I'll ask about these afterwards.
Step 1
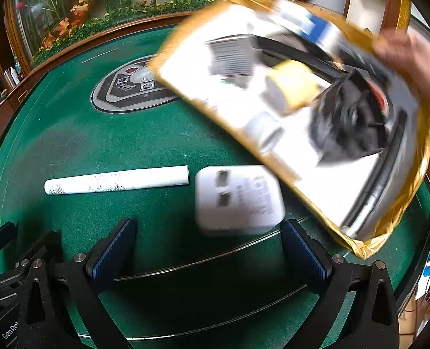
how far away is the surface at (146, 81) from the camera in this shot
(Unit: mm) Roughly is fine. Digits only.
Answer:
195
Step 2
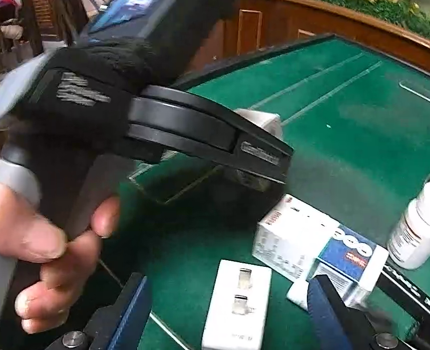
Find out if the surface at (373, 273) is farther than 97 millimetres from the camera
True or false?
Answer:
true
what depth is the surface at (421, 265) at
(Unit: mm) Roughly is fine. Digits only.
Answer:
183
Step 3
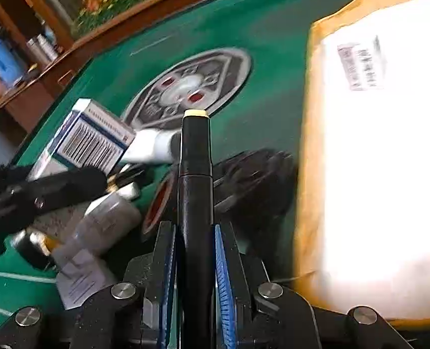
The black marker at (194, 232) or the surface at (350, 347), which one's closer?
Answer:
surface at (350, 347)
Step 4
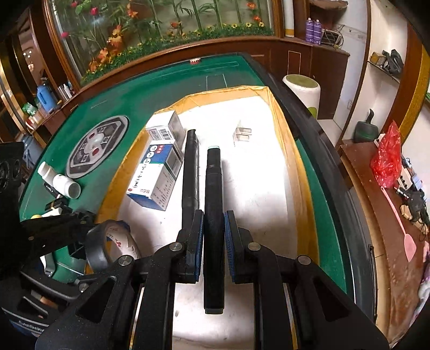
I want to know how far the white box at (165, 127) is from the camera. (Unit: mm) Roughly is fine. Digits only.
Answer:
190
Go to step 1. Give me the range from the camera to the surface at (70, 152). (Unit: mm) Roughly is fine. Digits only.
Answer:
130
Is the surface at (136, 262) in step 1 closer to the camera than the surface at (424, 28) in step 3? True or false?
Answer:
true
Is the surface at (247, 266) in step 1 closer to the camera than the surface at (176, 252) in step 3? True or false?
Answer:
true
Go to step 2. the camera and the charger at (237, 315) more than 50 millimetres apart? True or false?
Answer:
true
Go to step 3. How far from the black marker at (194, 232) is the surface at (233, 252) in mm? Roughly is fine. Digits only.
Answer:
24
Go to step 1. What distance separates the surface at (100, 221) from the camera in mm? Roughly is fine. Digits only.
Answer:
100
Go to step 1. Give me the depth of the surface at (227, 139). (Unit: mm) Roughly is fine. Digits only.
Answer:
142
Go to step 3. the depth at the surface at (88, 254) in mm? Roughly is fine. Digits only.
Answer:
209
